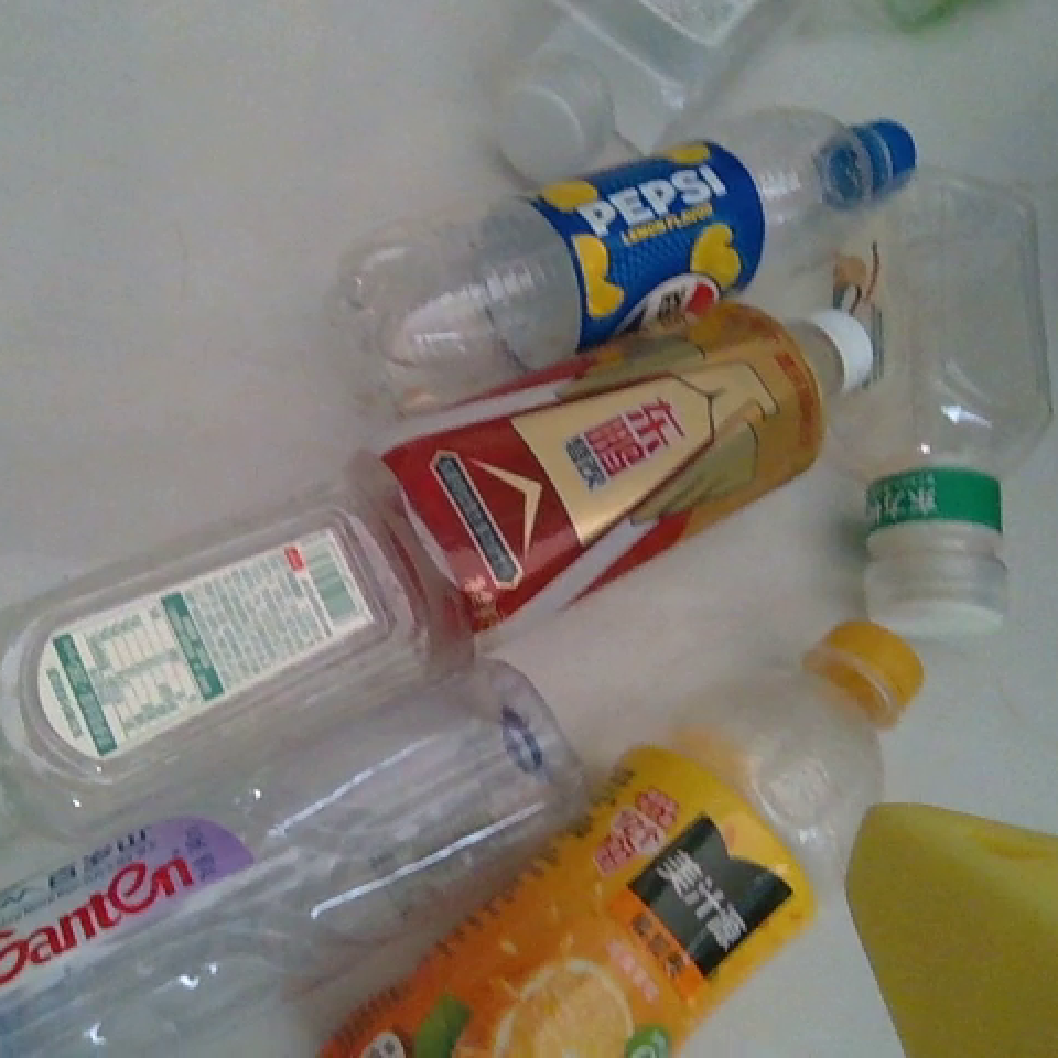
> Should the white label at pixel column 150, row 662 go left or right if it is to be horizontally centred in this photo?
right
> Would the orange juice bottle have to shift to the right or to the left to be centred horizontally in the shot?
left
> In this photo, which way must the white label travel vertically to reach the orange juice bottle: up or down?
down
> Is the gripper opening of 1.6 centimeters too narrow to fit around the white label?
yes
